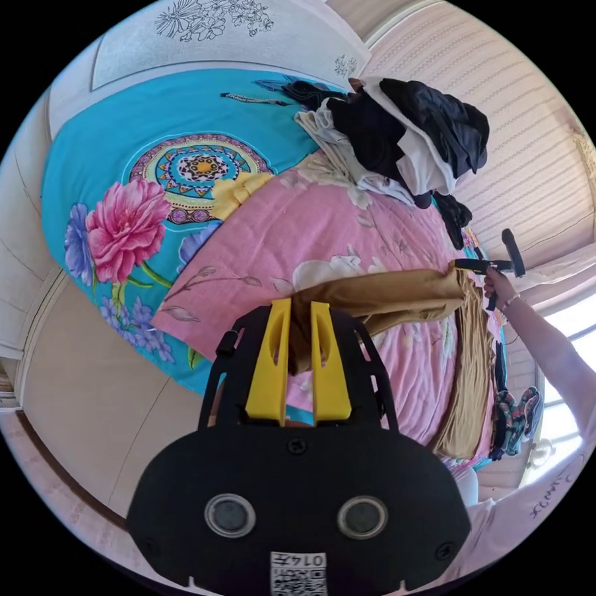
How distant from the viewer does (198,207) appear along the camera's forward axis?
0.582ft

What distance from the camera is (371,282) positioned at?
22.9 centimetres

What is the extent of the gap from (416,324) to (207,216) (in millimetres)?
340

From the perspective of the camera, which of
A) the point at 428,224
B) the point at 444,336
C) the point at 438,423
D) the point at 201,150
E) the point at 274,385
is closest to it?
the point at 274,385

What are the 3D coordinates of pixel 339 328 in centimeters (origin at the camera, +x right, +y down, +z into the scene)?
(2.2, 1.6, 9.7)

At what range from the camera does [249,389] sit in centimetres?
6.7

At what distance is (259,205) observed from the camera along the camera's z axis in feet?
0.688

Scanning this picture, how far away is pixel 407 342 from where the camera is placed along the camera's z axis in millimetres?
248

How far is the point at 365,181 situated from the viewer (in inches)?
11.76

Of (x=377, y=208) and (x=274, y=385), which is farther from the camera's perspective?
(x=377, y=208)

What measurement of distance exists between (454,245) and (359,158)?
0.628 meters

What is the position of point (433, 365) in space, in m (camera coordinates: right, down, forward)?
(0.252, 0.127, 0.275)

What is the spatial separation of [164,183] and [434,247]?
2.012 feet

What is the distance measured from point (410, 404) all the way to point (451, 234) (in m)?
0.742

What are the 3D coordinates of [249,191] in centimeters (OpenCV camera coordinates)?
(-6.4, -13.9, 21.6)

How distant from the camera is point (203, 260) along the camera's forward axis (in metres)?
0.163

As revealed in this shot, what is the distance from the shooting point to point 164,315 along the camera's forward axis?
0.139 m

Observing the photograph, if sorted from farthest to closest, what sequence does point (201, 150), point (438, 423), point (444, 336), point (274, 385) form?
point (444, 336) → point (438, 423) → point (201, 150) → point (274, 385)

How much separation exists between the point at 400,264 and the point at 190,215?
0.325 meters

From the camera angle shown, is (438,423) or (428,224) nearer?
(438,423)

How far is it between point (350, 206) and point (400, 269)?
0.442 feet

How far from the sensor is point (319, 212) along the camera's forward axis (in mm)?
236

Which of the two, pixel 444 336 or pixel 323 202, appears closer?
pixel 323 202
